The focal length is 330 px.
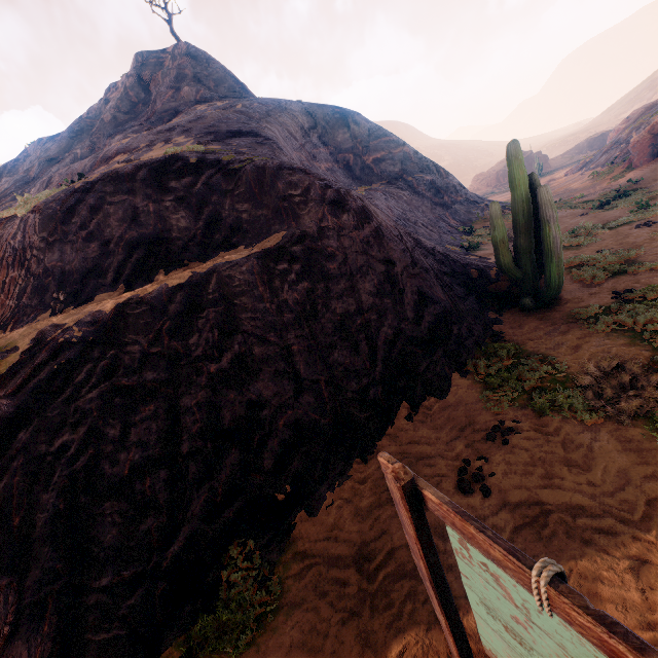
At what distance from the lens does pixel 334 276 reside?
22.8ft

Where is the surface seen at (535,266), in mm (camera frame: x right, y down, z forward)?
(5238, -1580, 8359)

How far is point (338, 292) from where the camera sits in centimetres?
686

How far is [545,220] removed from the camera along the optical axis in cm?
754

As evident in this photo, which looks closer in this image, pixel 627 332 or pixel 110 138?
pixel 627 332

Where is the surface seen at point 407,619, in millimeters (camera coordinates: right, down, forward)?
(763, 2819, 3193)

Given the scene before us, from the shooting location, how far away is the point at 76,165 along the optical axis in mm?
16953

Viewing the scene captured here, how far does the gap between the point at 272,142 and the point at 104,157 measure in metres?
8.28

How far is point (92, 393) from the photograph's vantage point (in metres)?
4.65

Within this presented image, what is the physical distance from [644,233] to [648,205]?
4.41 m

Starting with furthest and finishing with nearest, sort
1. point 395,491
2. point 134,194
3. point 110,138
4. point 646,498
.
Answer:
1. point 110,138
2. point 134,194
3. point 646,498
4. point 395,491

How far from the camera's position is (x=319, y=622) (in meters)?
3.40

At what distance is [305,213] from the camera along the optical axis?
7.73 m

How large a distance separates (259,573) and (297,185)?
7.61 metres

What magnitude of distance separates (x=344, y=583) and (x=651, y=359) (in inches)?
228

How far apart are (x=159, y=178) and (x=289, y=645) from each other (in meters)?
9.49

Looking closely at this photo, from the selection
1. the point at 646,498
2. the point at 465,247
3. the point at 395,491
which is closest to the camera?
the point at 395,491

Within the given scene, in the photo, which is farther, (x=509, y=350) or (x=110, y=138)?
(x=110, y=138)

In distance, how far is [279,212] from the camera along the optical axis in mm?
7941

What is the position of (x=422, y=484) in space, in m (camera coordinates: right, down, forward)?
(0.56, 0.94, 1.98)

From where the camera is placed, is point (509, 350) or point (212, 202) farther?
point (212, 202)

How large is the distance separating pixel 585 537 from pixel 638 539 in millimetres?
443

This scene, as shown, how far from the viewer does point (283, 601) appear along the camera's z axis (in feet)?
12.3
